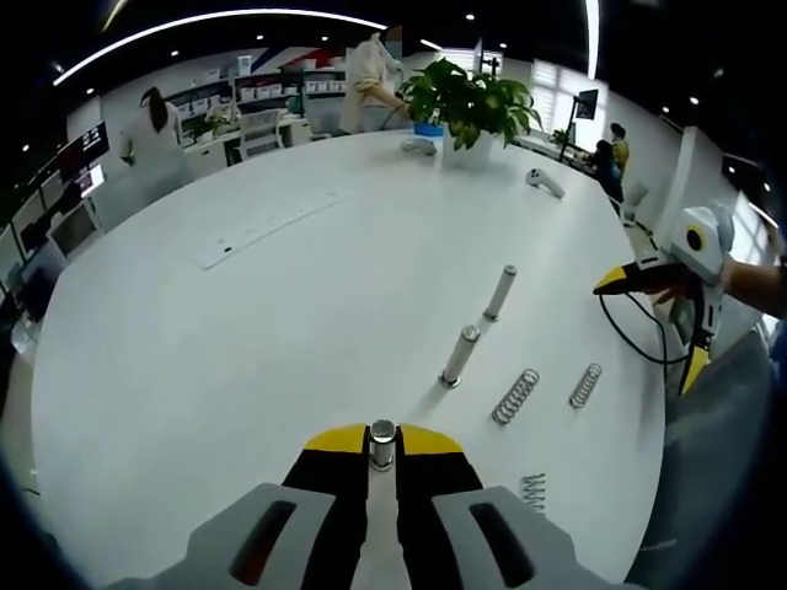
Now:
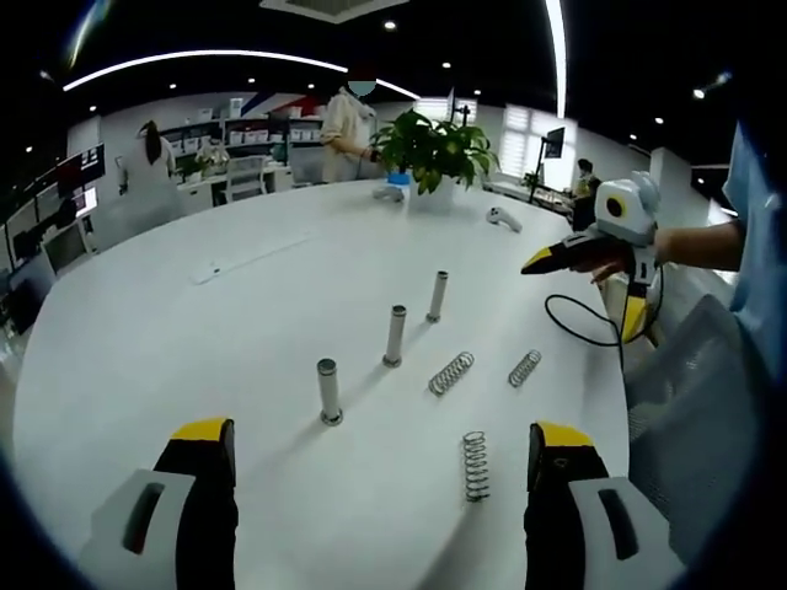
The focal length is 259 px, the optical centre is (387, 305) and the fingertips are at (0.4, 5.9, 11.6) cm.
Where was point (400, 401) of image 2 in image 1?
[460, 435]
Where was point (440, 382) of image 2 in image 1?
[505, 410]
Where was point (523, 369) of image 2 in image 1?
[584, 387]
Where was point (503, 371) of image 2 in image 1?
[564, 390]
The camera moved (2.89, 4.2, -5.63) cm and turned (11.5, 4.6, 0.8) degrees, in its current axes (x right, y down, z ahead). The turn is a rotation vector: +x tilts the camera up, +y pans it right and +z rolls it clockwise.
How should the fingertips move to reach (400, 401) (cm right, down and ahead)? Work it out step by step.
Match in image 1: (460, 435)
Lens distortion: too large to triangulate
Depth by eye ≈ 19.7 cm
Right of the camera ≈ 1.1 cm
Down from the camera ≈ 7.7 cm
From the fingertips = (right, down, depth) - fingertips = (1.1, 7.7, 19.7) - (0.4, 5.9, 11.6) = (0.7, 1.8, 8.1) cm
Between the fingers? no
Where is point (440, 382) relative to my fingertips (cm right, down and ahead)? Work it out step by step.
Match in image 1: (505, 410)
Lens distortion: too large to triangulate
Depth by eye ≈ 20.4 cm
Right of the camera ≈ 4.4 cm
Down from the camera ≈ 6.4 cm
From the fingertips = (right, down, depth) - fingertips = (4.4, 6.4, 20.4) - (0.4, 5.9, 11.6) = (4.0, 0.5, 8.8) cm
Between the fingers? no
